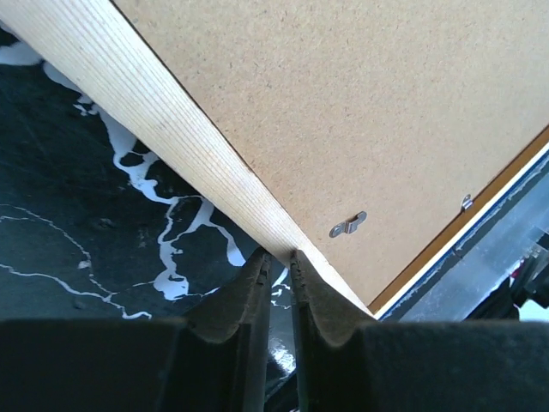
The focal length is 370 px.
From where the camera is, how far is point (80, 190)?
10.1 cm

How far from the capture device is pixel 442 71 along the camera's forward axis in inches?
6.27

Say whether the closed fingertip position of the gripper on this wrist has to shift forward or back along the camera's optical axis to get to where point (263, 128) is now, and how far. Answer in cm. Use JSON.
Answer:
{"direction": "back", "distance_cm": 2.6}

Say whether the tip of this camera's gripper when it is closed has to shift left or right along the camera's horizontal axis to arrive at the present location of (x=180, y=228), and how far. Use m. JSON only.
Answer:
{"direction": "left", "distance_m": 0.035}

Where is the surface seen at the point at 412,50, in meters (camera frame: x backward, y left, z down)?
(-0.141, -0.053, -0.060)

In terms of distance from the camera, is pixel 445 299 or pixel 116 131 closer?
pixel 116 131

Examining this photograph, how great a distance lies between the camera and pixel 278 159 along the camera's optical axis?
0.446 ft

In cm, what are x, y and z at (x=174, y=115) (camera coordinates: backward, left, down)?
(-9.6, 2.6, -2.3)

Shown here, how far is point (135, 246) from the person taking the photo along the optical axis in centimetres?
12.4

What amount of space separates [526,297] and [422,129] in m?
1.05

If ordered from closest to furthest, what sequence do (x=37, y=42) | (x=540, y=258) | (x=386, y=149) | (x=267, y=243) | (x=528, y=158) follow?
(x=37, y=42) → (x=267, y=243) → (x=386, y=149) → (x=528, y=158) → (x=540, y=258)

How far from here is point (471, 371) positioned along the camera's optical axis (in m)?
0.03

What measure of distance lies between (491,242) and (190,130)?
0.46m

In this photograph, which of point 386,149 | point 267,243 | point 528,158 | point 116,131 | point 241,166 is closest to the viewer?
point 116,131

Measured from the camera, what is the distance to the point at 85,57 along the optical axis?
78 millimetres

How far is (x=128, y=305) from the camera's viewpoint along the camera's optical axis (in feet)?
0.45

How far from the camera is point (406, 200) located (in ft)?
0.70

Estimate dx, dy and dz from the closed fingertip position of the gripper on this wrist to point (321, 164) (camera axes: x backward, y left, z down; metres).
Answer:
(-0.002, -0.017, -0.036)

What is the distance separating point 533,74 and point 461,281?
34.7 centimetres

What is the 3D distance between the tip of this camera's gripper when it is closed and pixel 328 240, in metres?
0.05

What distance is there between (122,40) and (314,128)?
0.07 m

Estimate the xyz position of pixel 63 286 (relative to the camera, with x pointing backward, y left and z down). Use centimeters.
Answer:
(-11.6, 6.5, 2.5)

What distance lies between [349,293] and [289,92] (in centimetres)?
13.1

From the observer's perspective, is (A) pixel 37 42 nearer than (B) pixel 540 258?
Yes

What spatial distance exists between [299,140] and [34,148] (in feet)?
0.27

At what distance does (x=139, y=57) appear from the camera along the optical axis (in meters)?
0.08

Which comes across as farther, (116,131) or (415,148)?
(415,148)
